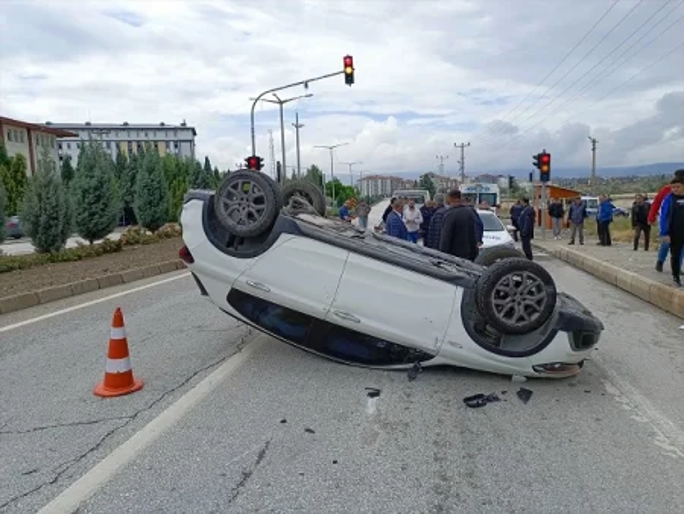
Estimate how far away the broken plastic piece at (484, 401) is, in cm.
438.7
